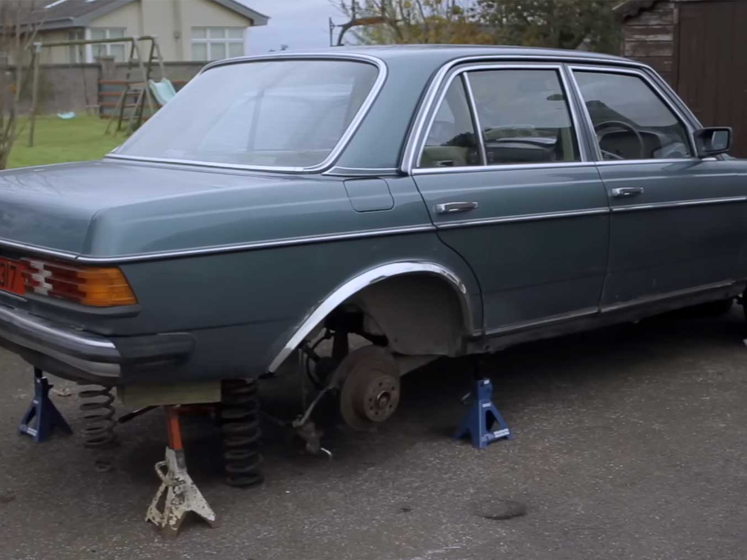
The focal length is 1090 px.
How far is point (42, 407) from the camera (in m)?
4.957
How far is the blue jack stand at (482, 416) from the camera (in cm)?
479.3
